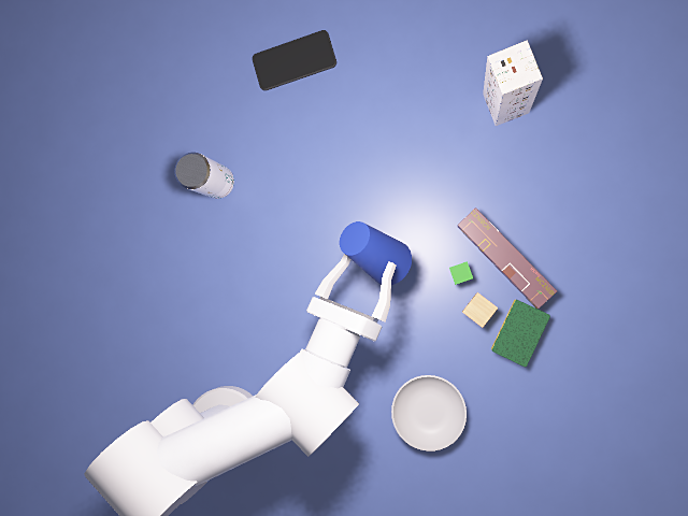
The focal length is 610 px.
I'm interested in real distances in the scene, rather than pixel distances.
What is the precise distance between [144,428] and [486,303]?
0.582 m

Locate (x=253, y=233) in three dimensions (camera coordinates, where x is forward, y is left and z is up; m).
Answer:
(1.182, 0.174, 0.047)

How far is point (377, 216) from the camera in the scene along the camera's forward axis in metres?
1.138

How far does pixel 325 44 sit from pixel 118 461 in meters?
0.803

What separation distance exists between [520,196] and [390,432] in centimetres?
49.6

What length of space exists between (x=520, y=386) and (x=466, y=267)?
0.240 meters

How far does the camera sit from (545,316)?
1.044 meters

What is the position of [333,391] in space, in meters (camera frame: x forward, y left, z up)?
(0.902, 0.015, -0.199)

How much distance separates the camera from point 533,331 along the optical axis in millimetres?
1047

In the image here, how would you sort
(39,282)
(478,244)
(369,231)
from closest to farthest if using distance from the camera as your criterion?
(369,231) → (478,244) → (39,282)

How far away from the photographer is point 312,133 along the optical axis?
3.837 ft

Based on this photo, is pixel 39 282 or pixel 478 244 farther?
pixel 39 282

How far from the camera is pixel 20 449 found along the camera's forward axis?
4.109 feet

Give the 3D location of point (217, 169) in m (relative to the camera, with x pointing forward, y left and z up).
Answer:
(1.114, 0.228, 0.161)

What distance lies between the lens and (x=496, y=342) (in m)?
1.058

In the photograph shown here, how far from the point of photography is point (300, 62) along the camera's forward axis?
117.2 centimetres

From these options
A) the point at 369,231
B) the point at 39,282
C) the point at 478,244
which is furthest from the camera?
the point at 39,282

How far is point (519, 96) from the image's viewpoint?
0.962 metres

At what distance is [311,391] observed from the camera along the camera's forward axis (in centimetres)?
88.9

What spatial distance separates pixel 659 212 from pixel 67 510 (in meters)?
1.257

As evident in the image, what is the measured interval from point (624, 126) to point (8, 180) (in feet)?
3.981

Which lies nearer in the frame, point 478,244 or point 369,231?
point 369,231
